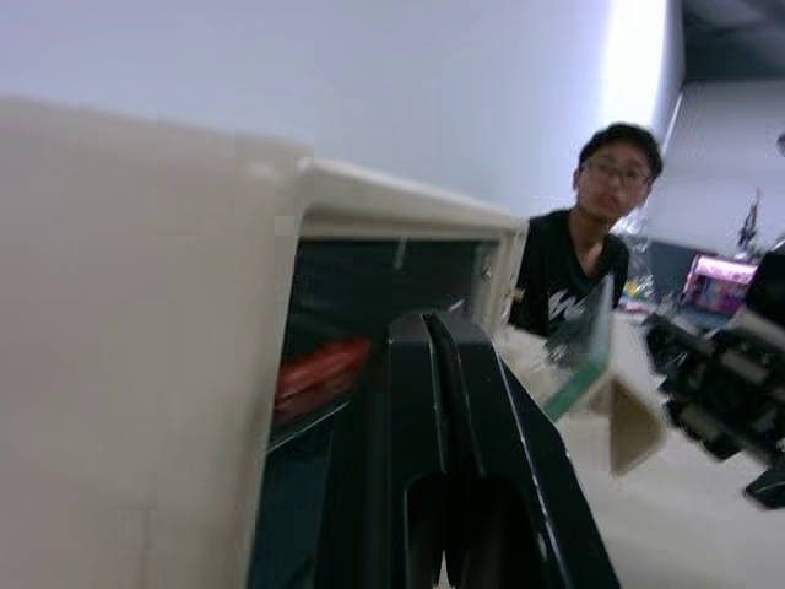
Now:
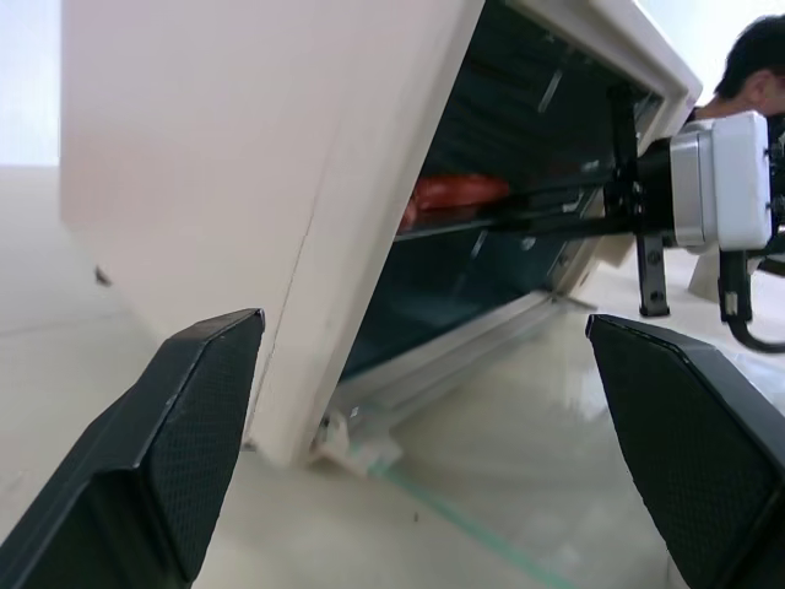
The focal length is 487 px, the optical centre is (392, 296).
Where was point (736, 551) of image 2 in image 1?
on the gripper
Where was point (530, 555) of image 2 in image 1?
out of view
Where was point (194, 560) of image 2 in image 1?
on the gripper
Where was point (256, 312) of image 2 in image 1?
on the gripper
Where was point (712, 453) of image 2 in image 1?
on the gripper
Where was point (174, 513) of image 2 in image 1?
on the gripper
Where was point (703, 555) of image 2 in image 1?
on the gripper
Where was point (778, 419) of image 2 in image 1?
on the gripper
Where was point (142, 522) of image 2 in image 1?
on the gripper
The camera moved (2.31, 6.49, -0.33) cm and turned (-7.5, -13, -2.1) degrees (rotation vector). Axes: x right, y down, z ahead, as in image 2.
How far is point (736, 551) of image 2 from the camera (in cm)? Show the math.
Match in image 1: it moves with the camera, so can't triangulate
Depth ≈ 6.1 cm
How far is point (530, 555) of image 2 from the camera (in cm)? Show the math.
Match in image 1: out of view, so can't triangulate
Depth ≈ 18.6 cm
